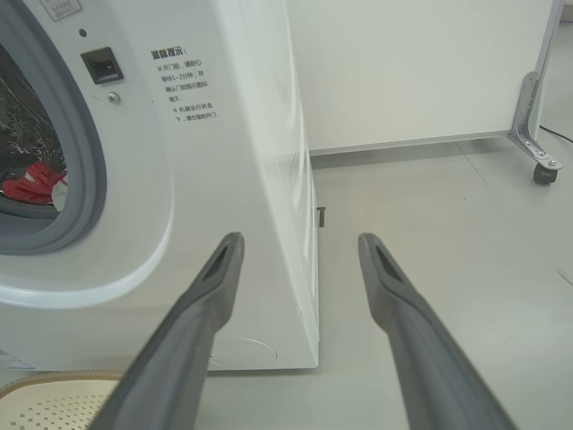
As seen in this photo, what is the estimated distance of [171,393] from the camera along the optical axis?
0.182 feet

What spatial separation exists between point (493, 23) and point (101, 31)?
750 millimetres

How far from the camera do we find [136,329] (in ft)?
1.184

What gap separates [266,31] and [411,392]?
285 mm

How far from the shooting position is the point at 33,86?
190 mm

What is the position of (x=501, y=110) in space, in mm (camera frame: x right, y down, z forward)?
(541, -263, 722)

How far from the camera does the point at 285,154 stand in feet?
1.003

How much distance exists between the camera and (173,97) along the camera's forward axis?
178 millimetres

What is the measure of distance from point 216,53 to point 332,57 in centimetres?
59.3

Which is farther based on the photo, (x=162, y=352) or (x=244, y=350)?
(x=244, y=350)

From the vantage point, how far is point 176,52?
0.533 feet

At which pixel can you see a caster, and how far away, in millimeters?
(542,173), 661 millimeters

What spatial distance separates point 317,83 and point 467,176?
45.0 centimetres

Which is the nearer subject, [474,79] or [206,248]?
[206,248]

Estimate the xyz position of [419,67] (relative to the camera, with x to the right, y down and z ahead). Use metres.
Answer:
(0.309, -0.341, 0.670)

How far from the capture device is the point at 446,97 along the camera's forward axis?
71.2cm

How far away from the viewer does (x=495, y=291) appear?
0.493m

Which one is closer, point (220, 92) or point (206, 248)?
point (220, 92)
